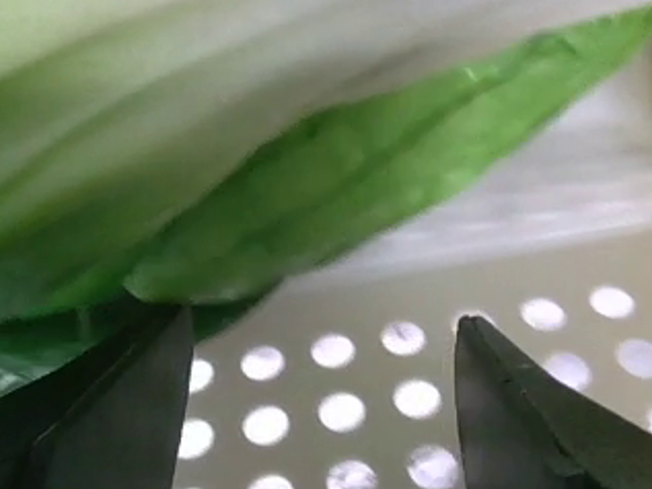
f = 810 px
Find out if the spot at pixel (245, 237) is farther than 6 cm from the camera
Yes.
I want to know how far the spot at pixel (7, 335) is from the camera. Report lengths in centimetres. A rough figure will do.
Roughly 14 cm.
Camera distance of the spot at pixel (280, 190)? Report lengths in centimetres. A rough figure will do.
Roughly 13 cm.
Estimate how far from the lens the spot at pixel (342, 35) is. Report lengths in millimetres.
Roughly 98 mm.
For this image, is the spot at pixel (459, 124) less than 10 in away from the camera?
Yes.
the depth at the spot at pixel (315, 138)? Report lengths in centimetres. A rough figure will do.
Roughly 13 cm.
